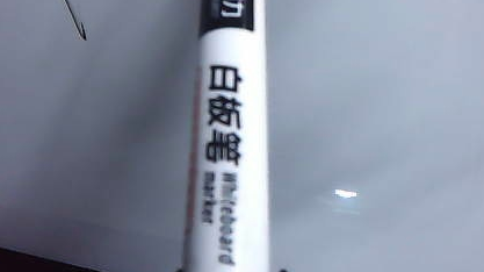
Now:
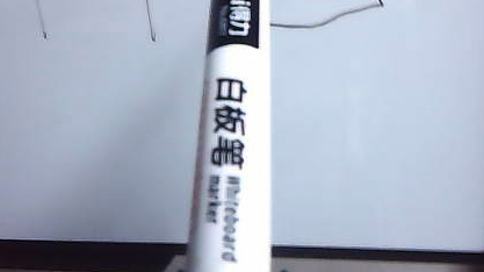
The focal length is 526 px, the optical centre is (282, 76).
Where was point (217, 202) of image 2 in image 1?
moved
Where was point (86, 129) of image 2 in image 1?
[21, 152]
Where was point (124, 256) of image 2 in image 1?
out of view
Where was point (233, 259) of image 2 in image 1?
moved
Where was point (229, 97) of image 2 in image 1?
moved
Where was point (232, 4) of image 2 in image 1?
moved
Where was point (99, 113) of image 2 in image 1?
[32, 135]
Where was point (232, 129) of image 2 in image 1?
moved
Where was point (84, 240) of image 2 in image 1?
[65, 263]
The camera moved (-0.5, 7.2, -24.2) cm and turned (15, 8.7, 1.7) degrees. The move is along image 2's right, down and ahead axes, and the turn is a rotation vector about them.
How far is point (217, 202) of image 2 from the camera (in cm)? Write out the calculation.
Match in image 1: it moved, so can't triangulate
Depth ≈ 9.3 cm
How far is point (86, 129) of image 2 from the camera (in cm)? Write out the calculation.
Match in image 1: (21, 152)
Lens distortion: small
Without the rotation = (21, 152) rotated by (-15, -8.7, -1.7) degrees = (-111, 329)
Parallax in y = 329 − 129 = 200 px
Pixels from centre = 329 − 76 = 253 px
Depth = (focal length × move down − pixels from centre × move ahead) ÷ parallax = (526 × 7.2 − 253 × (-24.2)) ÷ 200 = (3787.2 − (-6122.6)) ÷ 200 = 9909.8 ÷ 200 = 49.5 cm
